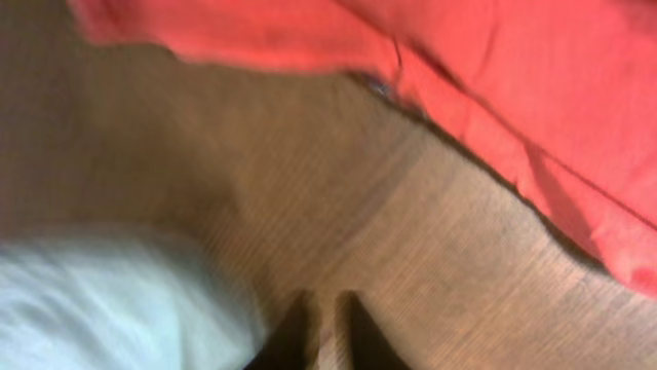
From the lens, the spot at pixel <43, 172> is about 6.4 in away.
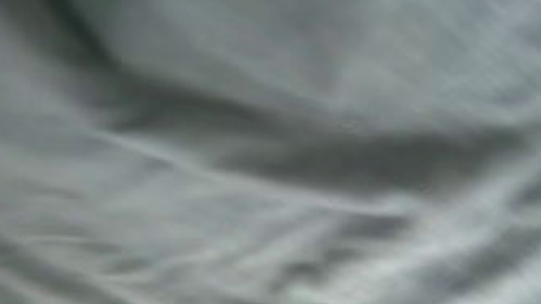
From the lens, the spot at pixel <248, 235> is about 7.2 in away.
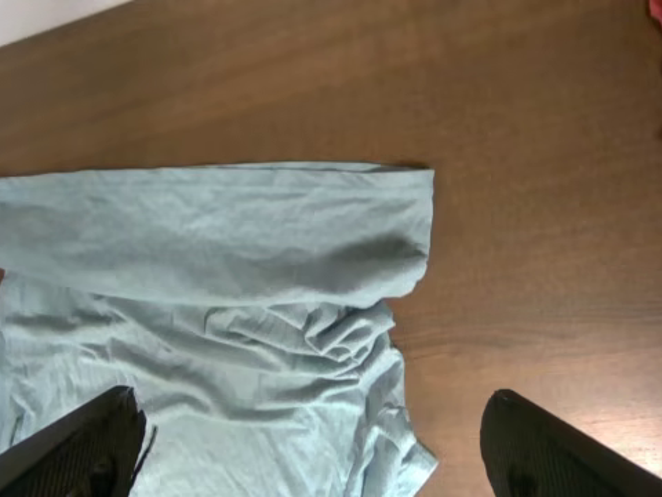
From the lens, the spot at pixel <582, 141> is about 15.7 in away.
